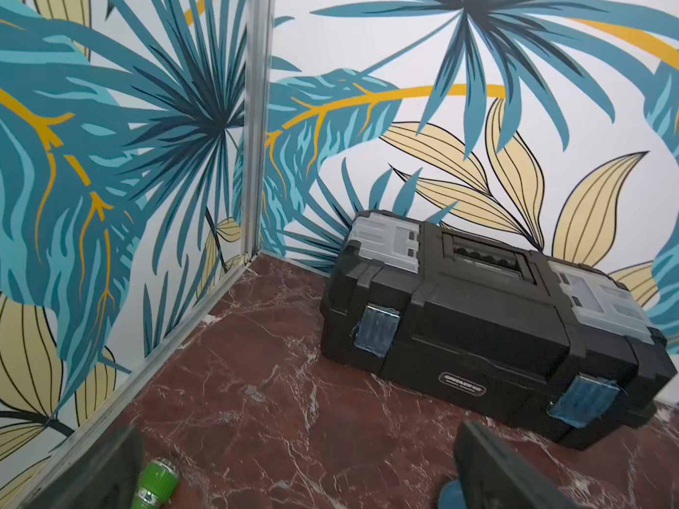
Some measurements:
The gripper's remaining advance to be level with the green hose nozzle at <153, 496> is 13 cm.
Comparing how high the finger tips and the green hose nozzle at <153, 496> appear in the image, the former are higher.
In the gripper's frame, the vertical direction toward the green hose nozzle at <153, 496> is down.
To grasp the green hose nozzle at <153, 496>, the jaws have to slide left.
